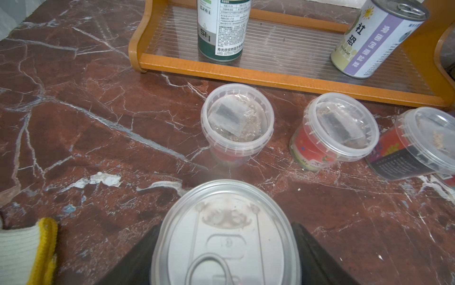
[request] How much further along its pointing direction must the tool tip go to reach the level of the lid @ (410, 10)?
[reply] 191 mm
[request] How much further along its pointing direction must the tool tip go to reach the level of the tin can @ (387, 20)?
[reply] 182 mm
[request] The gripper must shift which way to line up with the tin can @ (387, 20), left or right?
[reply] right
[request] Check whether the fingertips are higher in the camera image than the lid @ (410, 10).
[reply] no
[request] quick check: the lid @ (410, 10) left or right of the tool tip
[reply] right
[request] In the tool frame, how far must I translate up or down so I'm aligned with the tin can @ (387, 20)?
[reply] 125 mm up
